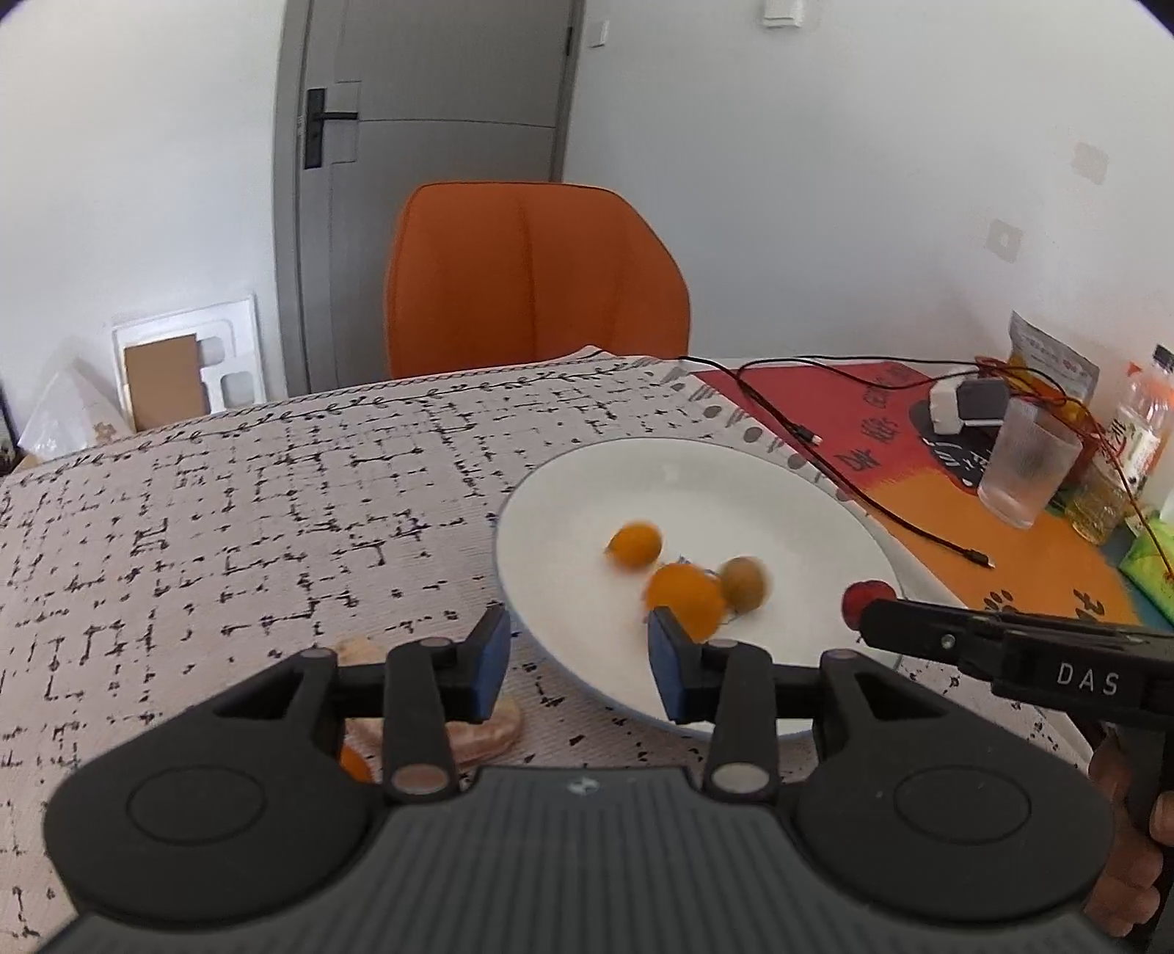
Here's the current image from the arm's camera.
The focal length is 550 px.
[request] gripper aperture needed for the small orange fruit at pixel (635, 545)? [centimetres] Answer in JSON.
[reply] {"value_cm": 2.6}
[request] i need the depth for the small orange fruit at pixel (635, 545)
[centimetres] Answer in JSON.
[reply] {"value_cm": 28.4}
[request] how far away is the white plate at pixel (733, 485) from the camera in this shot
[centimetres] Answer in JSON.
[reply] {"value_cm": 32.7}
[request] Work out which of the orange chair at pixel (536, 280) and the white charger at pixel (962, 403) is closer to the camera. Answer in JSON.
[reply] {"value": "white charger"}
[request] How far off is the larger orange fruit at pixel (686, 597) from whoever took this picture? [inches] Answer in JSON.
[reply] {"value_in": 9.0}
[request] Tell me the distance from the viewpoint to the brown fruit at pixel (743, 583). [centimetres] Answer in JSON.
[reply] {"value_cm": 25.1}
